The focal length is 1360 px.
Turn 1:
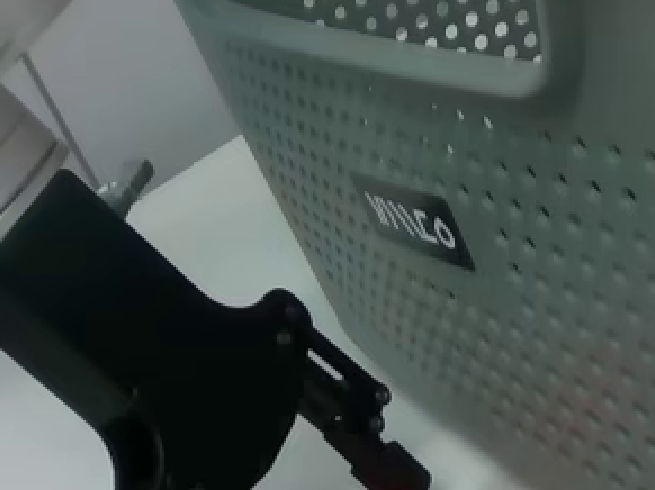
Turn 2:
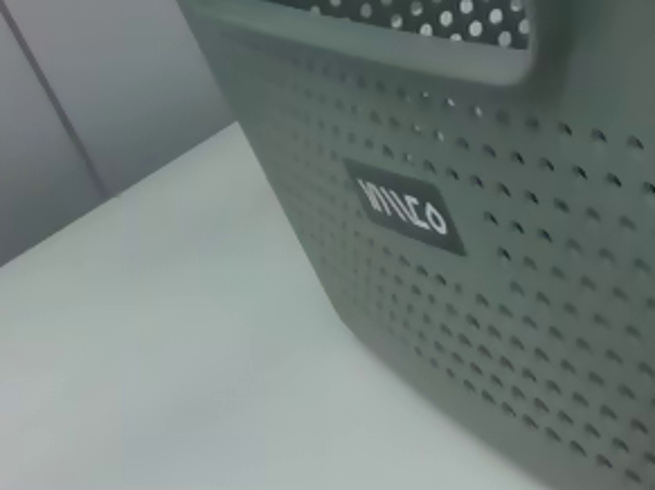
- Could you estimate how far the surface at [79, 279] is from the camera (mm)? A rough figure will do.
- That's 690 mm.
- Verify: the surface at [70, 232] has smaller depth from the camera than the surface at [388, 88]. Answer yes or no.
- no
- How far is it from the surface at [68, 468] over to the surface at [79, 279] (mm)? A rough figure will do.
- It comes to 171 mm.
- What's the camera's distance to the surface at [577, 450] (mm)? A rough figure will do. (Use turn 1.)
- It's about 357 mm away.
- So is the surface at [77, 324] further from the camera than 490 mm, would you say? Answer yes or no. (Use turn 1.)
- no
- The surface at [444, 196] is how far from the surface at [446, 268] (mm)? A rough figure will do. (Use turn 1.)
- About 32 mm.
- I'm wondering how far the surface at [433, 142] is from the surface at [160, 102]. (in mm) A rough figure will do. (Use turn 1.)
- Looks like 533 mm.
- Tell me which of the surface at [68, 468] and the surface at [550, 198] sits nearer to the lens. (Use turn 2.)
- The surface at [550, 198] is closer to the camera.
